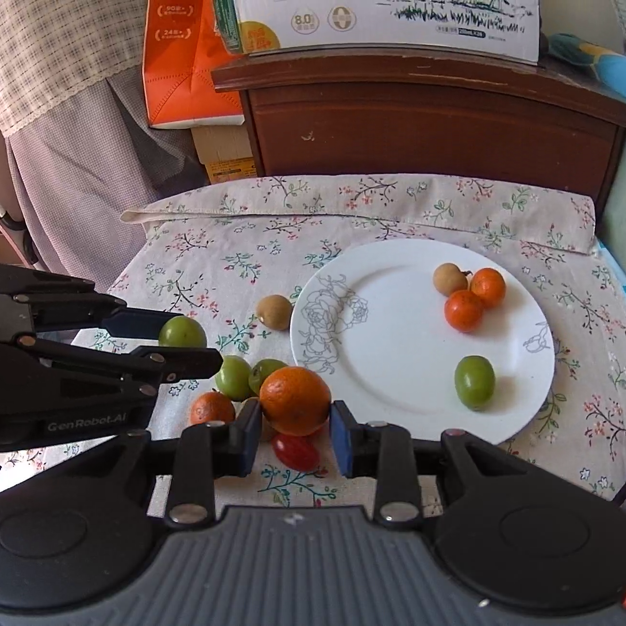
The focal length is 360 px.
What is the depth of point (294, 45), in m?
0.32
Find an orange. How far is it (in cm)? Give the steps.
Pixel: (293, 396)
Edges: (274, 371), (316, 429)
Size in pixels = sqrt((316 - 274)**2 + (429 - 371)**2) = 72 px
True size ~ 2.9 cm
Depth = focal length * true size / size in pixels = 360 * 2.9 / 72 = 14.5 cm
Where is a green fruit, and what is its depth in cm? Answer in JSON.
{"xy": [473, 379], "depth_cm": 20.4}
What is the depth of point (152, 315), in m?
0.20
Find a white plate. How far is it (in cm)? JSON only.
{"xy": [369, 324], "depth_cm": 27.2}
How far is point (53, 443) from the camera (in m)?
0.10
